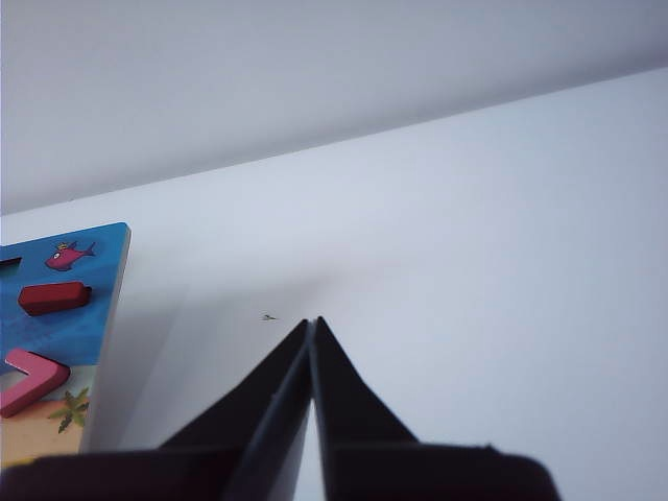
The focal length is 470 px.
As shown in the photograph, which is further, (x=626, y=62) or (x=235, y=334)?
(x=626, y=62)

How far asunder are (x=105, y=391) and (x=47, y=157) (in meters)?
0.395

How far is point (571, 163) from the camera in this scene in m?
0.383

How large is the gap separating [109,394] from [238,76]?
35.7 centimetres

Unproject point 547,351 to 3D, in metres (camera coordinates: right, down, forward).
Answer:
(0.101, 0.050, 0.232)

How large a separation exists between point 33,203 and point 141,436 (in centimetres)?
46.8

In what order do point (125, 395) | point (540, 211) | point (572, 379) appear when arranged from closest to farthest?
point (572, 379) → point (125, 395) → point (540, 211)

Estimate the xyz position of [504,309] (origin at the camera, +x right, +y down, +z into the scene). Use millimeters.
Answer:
(90, 33, 261)

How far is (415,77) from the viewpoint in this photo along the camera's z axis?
20.35 inches

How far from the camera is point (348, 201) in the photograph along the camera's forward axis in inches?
16.09

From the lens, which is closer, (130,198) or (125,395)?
(125,395)

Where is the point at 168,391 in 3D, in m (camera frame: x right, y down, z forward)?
(-0.094, 0.078, 0.261)

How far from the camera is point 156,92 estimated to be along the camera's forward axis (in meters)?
0.513

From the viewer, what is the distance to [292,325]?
0.287m

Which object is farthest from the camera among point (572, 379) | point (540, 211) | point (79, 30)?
point (79, 30)

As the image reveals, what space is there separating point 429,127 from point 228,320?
32.2cm

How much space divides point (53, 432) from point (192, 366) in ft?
0.244

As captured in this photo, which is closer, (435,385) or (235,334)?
(435,385)

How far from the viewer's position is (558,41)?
501 millimetres

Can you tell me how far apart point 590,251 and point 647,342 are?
7.7 cm

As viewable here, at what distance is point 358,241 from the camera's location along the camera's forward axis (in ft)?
1.152

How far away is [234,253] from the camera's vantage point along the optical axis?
37.7 centimetres

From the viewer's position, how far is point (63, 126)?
0.532m
